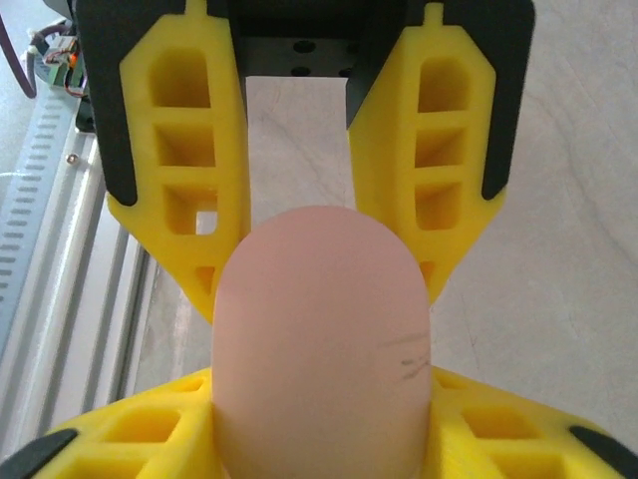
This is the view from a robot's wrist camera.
### For the hand to aim right at the pale pink earbud at pixel column 322, row 333, up or down according to its camera?
[A] up
[B] down
A

